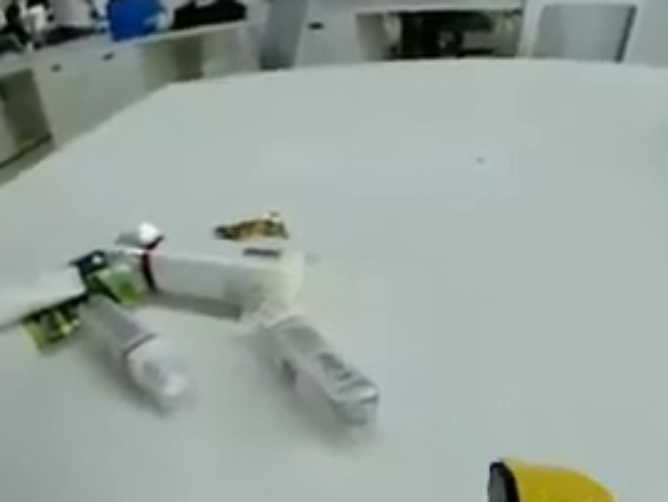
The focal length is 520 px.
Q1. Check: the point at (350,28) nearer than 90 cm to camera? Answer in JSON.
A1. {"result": false}

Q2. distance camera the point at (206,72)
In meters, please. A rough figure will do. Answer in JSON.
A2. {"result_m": 2.82}

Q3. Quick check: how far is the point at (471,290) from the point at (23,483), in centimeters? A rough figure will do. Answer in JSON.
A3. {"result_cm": 33}

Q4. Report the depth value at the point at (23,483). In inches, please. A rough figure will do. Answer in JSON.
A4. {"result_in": 10}

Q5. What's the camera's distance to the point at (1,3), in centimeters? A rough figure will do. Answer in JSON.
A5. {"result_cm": 416}

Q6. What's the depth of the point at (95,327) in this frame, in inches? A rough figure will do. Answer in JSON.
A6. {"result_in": 13}

